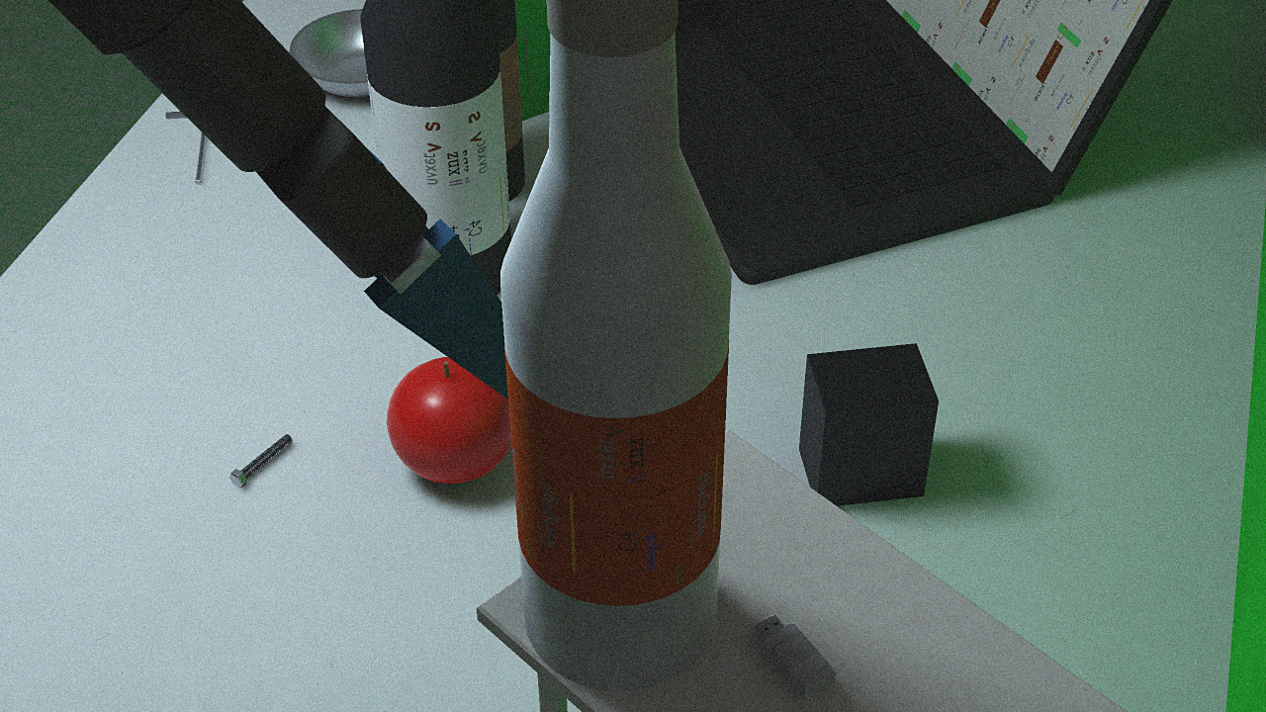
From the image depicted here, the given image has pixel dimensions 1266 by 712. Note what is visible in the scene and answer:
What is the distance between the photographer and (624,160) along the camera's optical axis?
16.45 inches

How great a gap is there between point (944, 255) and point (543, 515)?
68.4 cm

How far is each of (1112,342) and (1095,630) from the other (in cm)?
22.4

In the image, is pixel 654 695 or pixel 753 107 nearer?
pixel 654 695

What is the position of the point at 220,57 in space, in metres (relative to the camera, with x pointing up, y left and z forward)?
(0.102, 0.142, 0.611)

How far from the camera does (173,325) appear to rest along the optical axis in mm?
1084

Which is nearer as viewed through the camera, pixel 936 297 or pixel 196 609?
pixel 196 609

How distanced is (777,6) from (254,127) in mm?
758

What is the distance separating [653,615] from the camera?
0.511 m

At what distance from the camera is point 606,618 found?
1.674 ft

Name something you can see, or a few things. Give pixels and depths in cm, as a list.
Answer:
- box (867, 423): 93.1 cm
- bottle (616, 362): 44.2 cm

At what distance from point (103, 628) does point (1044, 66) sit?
0.684 m

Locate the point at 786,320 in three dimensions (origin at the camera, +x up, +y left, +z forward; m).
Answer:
(0.021, -0.094, 1.085)

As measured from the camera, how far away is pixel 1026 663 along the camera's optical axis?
540 mm

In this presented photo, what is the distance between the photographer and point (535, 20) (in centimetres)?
119.2

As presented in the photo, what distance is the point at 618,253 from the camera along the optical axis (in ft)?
1.408

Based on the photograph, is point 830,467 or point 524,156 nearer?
point 830,467

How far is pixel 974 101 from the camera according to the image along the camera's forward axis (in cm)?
122.7
